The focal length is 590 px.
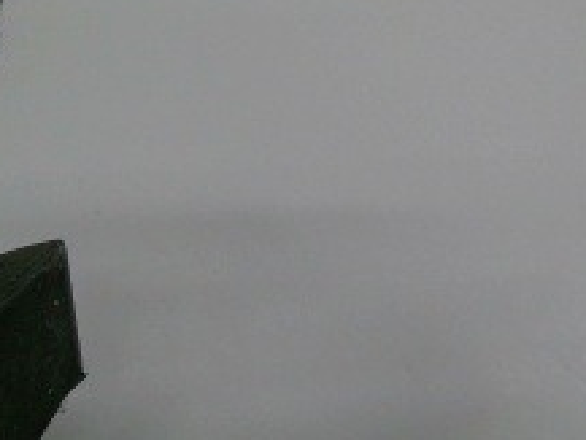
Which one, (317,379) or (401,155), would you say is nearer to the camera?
(317,379)

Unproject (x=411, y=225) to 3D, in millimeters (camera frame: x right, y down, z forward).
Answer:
(38, 2, 186)

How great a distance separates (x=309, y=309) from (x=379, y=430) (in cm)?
3.9

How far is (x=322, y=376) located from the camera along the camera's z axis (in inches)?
6.00

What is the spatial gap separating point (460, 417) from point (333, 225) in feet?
0.225

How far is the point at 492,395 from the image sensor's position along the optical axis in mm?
151

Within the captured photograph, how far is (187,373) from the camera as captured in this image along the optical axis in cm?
15.1

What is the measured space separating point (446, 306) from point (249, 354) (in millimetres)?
58

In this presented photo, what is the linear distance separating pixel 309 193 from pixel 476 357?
0.073 meters

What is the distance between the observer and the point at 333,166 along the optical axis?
201mm

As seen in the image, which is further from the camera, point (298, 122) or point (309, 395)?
point (298, 122)

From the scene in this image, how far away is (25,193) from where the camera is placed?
18.7 cm

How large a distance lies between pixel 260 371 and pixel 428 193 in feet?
0.277

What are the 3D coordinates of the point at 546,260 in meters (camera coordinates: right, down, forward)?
(0.079, 0.013, 0.180)

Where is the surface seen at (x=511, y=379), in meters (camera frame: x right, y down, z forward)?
(0.059, 0.043, 0.154)

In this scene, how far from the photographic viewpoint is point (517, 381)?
154mm

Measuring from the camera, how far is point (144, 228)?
0.590ft

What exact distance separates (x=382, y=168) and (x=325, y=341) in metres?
0.070

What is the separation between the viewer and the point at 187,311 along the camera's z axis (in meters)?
0.162

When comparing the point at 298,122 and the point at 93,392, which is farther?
the point at 298,122

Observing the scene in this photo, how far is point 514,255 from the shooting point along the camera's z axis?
181 mm
